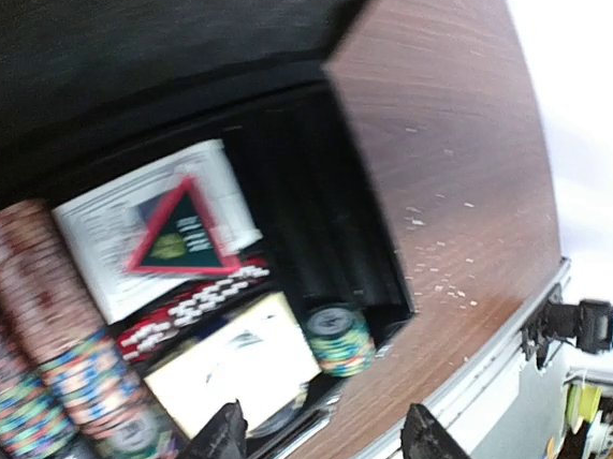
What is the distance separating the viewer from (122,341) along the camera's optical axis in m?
0.165

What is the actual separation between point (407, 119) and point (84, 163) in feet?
0.942

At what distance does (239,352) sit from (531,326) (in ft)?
1.642

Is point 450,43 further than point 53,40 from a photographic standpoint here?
Yes

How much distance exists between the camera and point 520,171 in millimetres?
493

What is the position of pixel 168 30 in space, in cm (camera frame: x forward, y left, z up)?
(13.8, 6.3, 8.9)

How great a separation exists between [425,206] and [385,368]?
0.528 feet

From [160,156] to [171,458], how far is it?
0.543 feet

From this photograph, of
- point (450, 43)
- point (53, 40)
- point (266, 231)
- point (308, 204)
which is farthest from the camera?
point (450, 43)

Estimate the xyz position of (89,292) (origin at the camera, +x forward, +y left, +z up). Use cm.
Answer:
(15.6, 10.8, -3.1)

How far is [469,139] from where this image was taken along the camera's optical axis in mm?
402

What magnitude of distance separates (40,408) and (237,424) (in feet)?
0.393

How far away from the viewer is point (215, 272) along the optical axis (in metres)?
0.188

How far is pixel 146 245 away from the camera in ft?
0.558

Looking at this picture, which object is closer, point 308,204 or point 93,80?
point 93,80

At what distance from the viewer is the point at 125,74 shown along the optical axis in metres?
0.145

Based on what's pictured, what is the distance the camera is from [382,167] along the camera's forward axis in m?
0.310

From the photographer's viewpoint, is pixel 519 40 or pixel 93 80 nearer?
pixel 93 80

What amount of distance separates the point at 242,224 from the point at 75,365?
11.7 centimetres

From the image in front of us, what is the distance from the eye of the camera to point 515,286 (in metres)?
0.471

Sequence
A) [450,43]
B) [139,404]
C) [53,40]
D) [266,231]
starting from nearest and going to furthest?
1. [53,40]
2. [139,404]
3. [266,231]
4. [450,43]

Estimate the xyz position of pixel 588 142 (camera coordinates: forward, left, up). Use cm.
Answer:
(55.1, -55.6, 17.7)

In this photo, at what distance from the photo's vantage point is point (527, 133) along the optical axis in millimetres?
528
